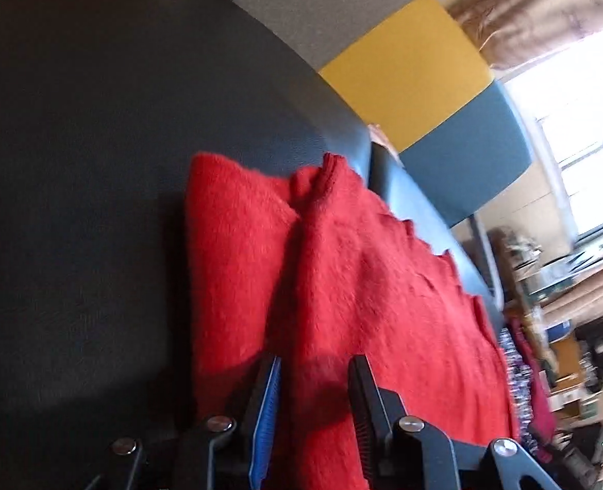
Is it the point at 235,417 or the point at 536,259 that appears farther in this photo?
the point at 536,259

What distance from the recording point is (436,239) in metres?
0.470

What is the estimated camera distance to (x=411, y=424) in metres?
0.072

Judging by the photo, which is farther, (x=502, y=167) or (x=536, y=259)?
(x=536, y=259)

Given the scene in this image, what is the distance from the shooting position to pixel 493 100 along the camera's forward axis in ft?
2.736

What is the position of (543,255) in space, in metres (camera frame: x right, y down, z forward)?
(1.420, 0.029, 1.457)

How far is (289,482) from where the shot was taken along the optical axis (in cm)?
9.0

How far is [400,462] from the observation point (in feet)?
0.215

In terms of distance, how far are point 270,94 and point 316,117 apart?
6.8 centimetres

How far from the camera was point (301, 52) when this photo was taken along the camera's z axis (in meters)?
0.810

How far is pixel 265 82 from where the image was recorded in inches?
11.81

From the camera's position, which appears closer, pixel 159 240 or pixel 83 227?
pixel 83 227

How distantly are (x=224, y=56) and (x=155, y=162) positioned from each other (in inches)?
7.05

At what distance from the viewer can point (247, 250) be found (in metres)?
0.130

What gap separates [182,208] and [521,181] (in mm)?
1579

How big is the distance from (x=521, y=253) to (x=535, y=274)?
0.147 meters

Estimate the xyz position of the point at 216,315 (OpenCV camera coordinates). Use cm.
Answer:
(-3.2, 2.6, 11.3)
